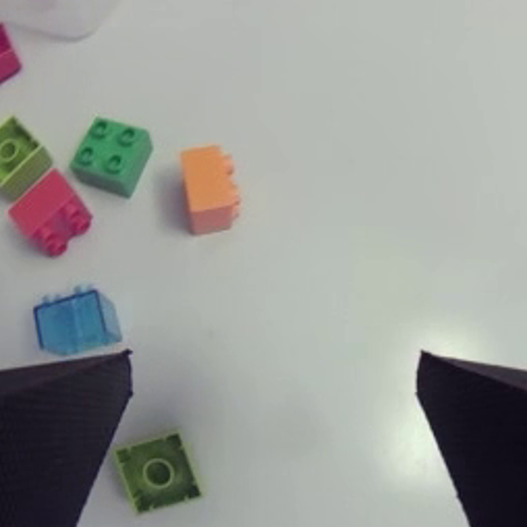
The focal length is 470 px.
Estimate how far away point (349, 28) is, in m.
0.288
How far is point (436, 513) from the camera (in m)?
0.200
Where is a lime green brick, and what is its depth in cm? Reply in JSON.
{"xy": [11, 154], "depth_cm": 22.3}
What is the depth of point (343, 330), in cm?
22.6
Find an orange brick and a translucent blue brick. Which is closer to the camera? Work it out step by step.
Orange brick: pixel (208, 167), depth: about 21.2 cm
Translucent blue brick: pixel (75, 318), depth: about 18.6 cm
Compare the depths: 18.6 < 21.2
Closer: translucent blue brick
